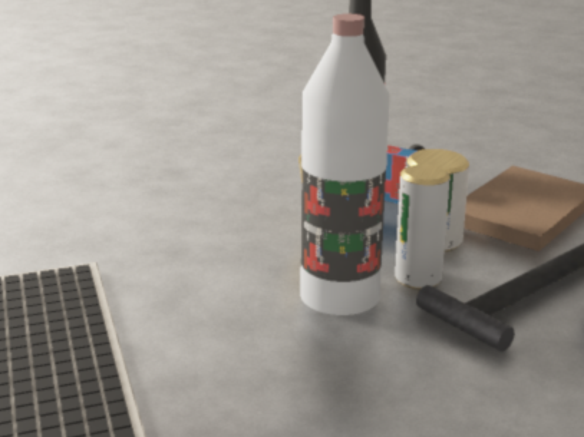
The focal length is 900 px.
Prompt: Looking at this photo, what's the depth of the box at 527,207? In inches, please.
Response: 46.0 inches

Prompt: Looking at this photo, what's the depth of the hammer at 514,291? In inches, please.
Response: 38.2 inches

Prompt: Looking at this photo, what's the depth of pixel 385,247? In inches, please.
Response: 43.7 inches

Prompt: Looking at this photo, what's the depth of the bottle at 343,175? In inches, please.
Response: 35.3 inches

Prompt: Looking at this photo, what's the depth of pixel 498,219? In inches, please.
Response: 44.6 inches

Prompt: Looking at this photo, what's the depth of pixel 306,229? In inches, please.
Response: 37.4 inches

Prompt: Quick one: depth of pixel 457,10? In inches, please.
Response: 92.4 inches

